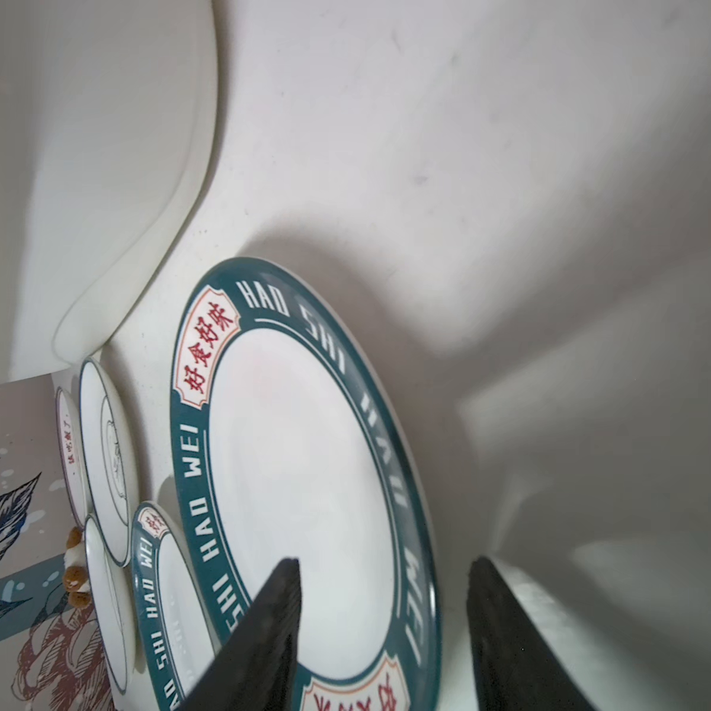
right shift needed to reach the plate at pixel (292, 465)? no
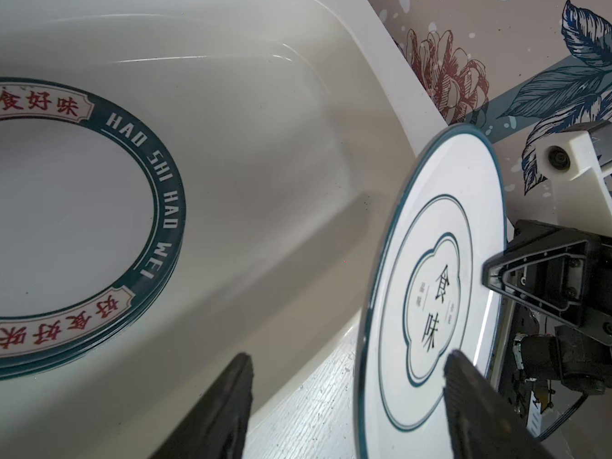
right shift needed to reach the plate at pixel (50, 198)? no
